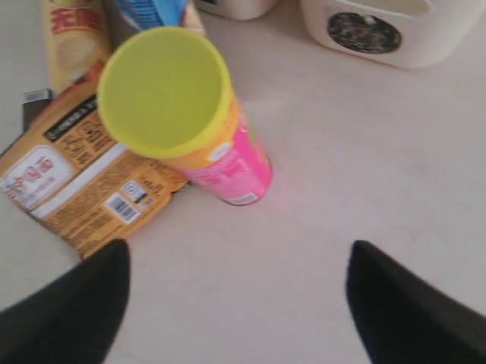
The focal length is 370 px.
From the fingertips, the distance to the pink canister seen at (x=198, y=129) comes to 3.6 inches.
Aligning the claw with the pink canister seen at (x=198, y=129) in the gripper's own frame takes 0.8 inches left and 0.9 inches up.
